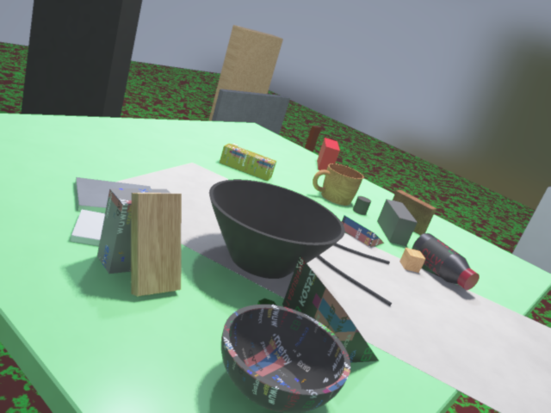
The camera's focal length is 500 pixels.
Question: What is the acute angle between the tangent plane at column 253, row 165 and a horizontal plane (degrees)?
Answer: 90 deg

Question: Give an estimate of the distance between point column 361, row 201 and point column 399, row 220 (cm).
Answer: 11 centimeters

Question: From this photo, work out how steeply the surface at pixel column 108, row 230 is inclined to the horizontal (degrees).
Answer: 90 deg

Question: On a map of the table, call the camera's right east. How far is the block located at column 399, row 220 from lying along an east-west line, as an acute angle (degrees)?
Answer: 86 deg

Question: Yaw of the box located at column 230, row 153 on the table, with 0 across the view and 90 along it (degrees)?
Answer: 15 deg

